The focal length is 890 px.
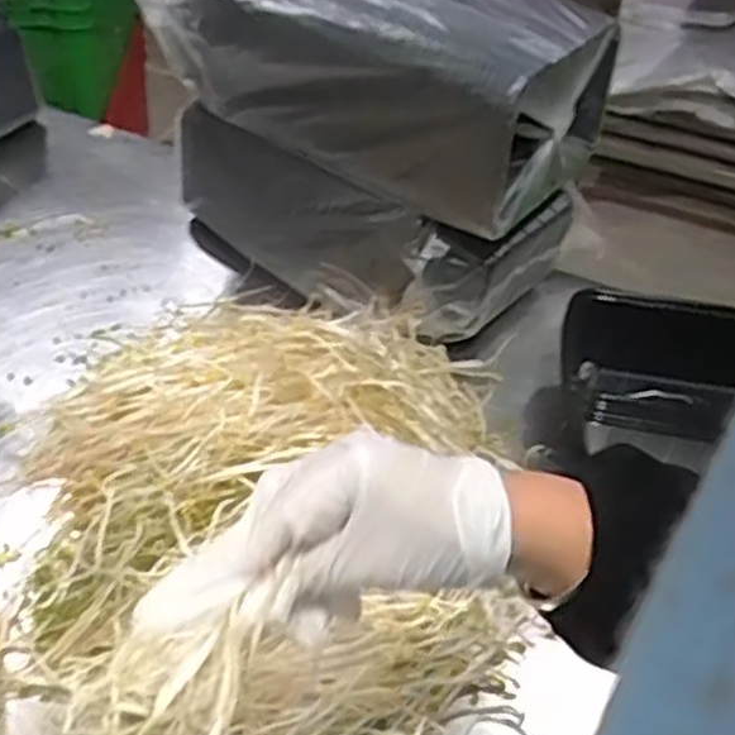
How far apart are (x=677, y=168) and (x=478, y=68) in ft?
6.847

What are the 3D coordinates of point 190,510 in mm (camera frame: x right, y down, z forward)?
(-107, 86, 538)

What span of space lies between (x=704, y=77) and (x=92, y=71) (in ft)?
5.414

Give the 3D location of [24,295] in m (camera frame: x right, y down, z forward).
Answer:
(-0.298, -0.063, 0.769)

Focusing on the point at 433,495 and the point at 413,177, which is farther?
the point at 413,177

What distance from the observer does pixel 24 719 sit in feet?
1.653

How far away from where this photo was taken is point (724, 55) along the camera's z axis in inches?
95.05

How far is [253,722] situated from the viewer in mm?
493

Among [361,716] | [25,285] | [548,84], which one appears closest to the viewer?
[361,716]

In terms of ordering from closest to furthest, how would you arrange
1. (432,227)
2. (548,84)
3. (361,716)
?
(361,716) → (548,84) → (432,227)

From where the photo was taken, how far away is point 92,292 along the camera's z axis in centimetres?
77.4

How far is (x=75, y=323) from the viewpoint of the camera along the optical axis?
2.439 feet

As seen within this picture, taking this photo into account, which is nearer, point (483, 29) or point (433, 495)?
point (433, 495)

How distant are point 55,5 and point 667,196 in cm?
173.8

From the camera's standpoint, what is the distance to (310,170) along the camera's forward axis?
2.393 ft

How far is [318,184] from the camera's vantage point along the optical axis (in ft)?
2.397

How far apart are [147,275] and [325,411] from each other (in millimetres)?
295

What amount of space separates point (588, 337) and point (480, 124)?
19.1 cm

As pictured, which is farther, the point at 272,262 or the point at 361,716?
the point at 272,262

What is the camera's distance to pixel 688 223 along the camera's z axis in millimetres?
2572

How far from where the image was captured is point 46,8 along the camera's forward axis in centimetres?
155.9

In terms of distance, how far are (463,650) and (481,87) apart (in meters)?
0.355

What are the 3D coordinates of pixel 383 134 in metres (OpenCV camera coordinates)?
(0.012, -0.172, 0.657)
